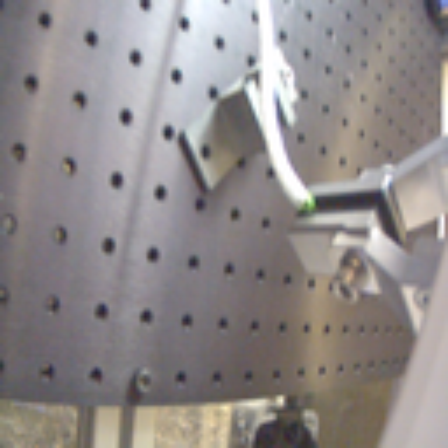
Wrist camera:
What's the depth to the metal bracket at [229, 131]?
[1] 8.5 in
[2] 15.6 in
1
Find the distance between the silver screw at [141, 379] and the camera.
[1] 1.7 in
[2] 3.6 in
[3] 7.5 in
3
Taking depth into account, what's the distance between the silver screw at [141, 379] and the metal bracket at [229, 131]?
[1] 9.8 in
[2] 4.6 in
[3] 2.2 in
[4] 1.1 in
2
